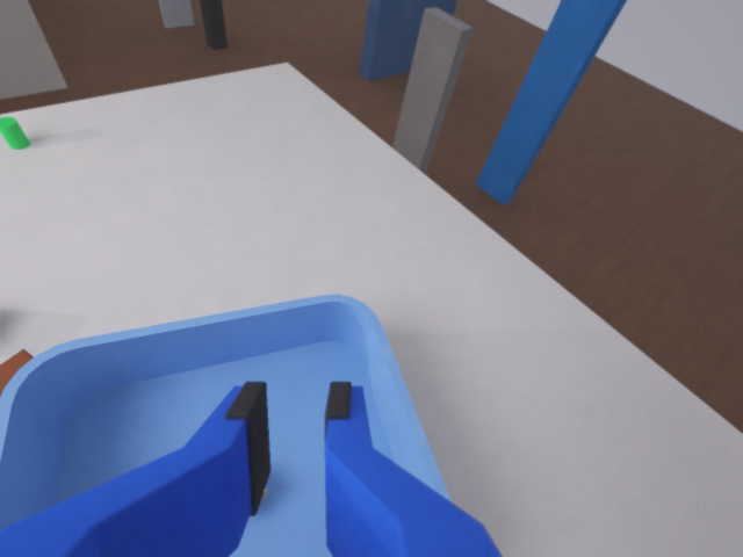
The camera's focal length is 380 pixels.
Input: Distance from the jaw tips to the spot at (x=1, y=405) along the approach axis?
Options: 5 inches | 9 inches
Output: 5 inches
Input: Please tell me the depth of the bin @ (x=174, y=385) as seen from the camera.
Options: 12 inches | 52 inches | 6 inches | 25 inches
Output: 12 inches
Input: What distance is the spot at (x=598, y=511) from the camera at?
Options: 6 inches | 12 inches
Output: 12 inches
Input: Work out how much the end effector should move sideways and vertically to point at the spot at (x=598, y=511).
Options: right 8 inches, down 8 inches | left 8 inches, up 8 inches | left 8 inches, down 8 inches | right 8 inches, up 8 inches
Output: right 8 inches, down 8 inches
